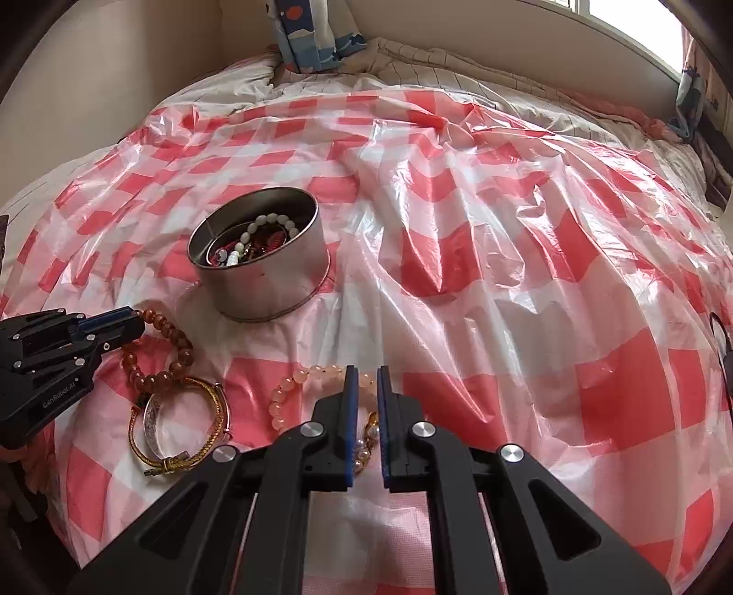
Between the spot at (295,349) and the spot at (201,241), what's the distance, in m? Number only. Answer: 0.11
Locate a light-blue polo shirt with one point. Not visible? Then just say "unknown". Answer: unknown
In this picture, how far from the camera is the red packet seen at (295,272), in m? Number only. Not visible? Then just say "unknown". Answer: unknown
